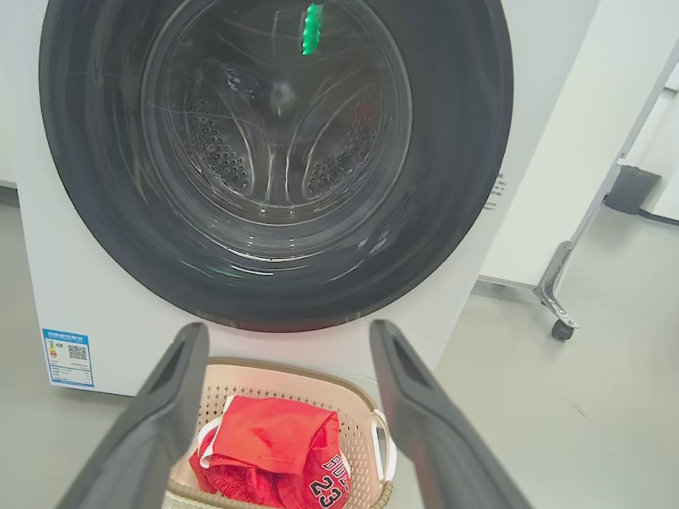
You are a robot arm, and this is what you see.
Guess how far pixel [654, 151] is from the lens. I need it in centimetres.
254.8 cm
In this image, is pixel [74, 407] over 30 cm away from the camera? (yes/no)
Yes
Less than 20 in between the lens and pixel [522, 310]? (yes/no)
No
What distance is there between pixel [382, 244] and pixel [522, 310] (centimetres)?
91.5 cm
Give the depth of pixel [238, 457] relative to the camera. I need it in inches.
17.0 in
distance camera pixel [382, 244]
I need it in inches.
19.1 in
